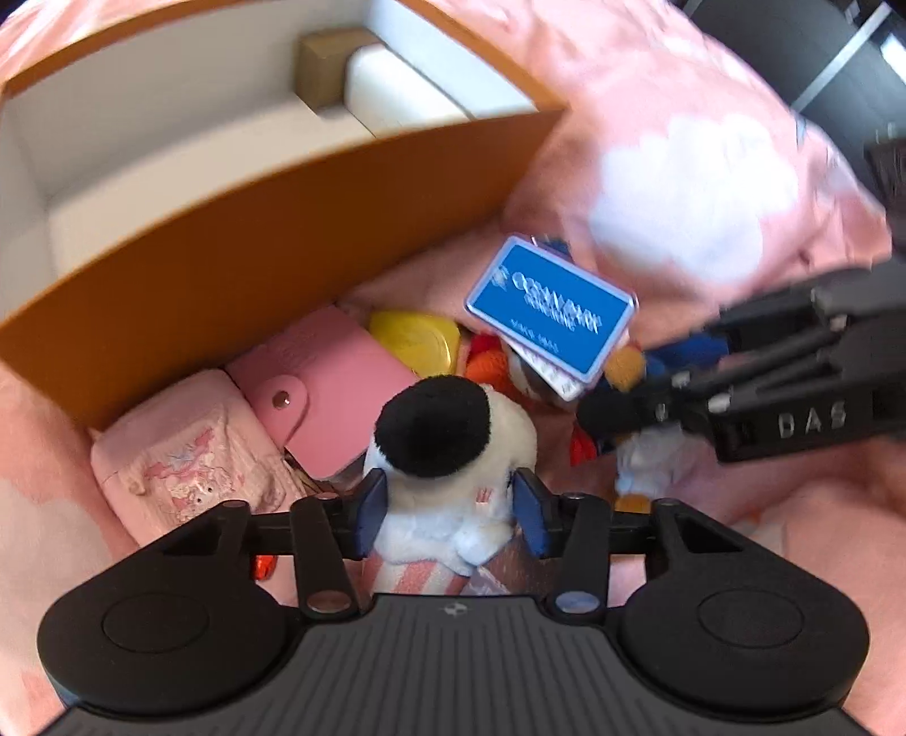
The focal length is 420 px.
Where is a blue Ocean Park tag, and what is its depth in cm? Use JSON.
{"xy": [550, 306], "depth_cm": 16.0}
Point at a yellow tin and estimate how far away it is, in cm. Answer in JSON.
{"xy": [417, 337], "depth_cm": 23.4}
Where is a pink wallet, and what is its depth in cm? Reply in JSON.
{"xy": [329, 391], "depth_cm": 20.7}
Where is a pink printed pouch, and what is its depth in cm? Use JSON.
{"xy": [193, 459], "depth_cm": 16.4}
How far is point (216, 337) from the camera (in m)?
0.175
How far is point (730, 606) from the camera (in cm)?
5.1
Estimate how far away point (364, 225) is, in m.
0.188
